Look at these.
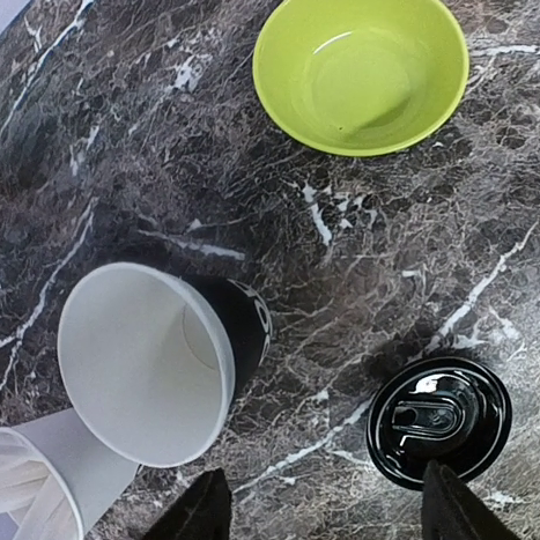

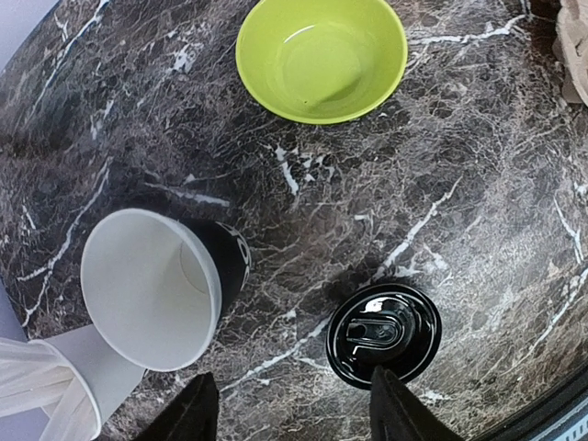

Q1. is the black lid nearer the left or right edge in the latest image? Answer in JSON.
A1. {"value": "right"}

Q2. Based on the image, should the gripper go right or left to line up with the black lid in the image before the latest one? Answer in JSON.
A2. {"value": "right"}

